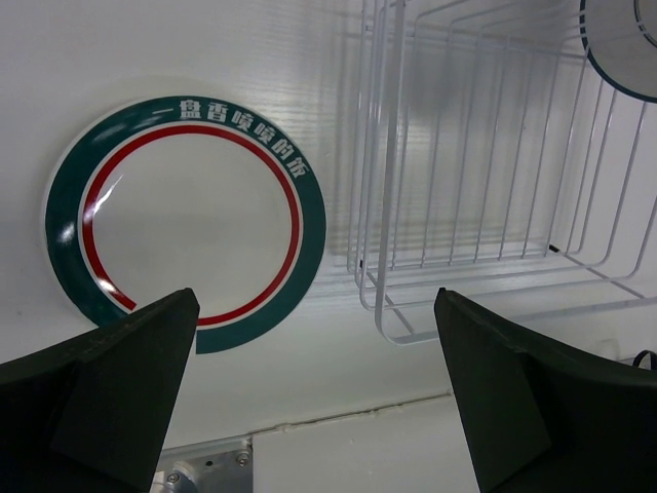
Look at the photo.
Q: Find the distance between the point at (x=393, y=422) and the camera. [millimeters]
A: 436 millimeters.
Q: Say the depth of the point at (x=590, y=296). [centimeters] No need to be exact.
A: 50 centimeters.
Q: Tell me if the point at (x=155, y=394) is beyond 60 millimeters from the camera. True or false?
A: True.
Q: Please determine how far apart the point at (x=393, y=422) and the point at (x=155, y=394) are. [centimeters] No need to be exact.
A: 37 centimeters.
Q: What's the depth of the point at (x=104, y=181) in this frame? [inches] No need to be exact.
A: 11 inches.
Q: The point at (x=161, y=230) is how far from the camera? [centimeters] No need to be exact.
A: 31 centimeters.
